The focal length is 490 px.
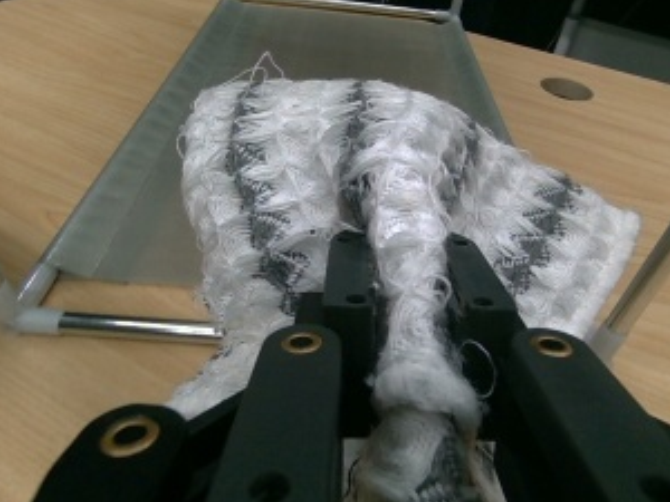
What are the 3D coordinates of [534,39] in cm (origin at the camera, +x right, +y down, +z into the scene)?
(65.2, -69.2, 154.4)

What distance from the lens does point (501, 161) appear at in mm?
143

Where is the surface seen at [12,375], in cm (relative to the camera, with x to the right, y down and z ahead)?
(-13.1, 5.1, 20.3)

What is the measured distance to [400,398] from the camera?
0.075m

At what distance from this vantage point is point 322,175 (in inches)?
4.62

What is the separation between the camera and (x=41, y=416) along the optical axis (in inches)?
7.53

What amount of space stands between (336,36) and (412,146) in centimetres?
44.2

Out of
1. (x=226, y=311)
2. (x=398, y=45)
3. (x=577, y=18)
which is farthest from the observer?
(x=577, y=18)

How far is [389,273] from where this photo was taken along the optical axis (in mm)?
92

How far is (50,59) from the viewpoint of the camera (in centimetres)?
42.2

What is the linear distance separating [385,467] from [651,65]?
5.943ft

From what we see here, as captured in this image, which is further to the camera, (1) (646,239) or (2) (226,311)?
(1) (646,239)

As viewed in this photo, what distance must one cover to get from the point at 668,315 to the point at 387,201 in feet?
0.736

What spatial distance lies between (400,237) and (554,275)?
49 mm

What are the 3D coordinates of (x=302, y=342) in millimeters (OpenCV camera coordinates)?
(-5, 14, 74)

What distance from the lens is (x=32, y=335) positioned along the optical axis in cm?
21.8

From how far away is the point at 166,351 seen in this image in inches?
8.49

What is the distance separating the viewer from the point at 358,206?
0.108m

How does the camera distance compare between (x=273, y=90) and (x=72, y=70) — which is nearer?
(x=273, y=90)

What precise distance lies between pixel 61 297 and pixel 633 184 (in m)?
0.364

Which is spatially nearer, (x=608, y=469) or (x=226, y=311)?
(x=608, y=469)

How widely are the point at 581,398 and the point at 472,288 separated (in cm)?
2.7

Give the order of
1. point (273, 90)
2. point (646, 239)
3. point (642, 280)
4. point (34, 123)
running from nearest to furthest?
point (273, 90)
point (642, 280)
point (646, 239)
point (34, 123)
